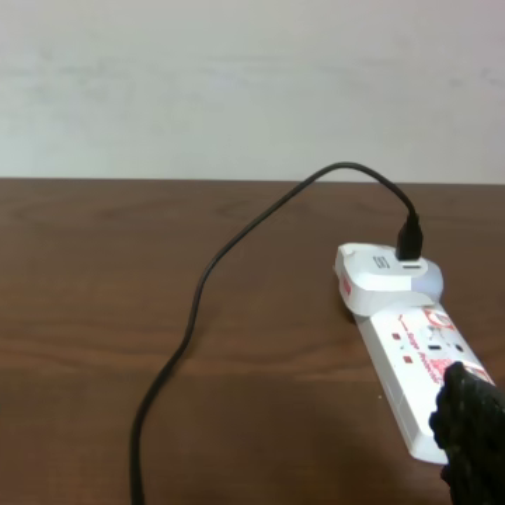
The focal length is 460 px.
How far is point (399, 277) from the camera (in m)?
0.314
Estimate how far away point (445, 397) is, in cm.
8.8
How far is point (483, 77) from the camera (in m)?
0.546
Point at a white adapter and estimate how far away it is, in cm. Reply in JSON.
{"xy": [392, 288], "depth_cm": 31.2}
